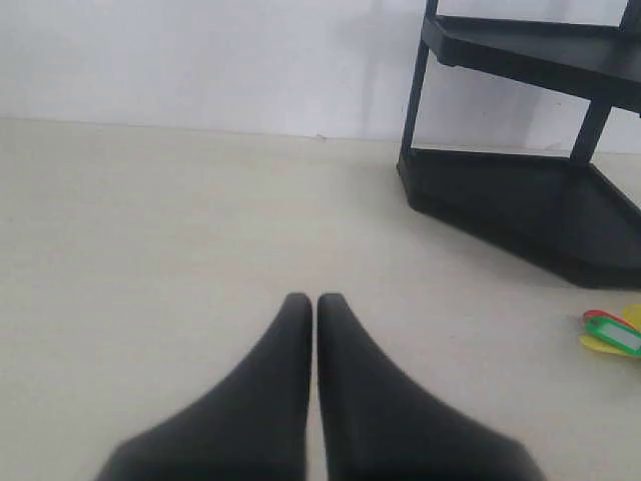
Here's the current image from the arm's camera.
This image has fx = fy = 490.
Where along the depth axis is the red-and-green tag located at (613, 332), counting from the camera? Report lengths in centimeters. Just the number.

36.8

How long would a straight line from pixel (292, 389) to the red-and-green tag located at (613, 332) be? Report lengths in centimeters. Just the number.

37.4

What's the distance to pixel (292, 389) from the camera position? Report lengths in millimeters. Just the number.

72

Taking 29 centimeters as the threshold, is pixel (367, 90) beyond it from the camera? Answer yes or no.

Yes.

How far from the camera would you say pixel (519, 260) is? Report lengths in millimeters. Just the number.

472

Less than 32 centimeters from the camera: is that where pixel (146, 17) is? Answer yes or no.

No.

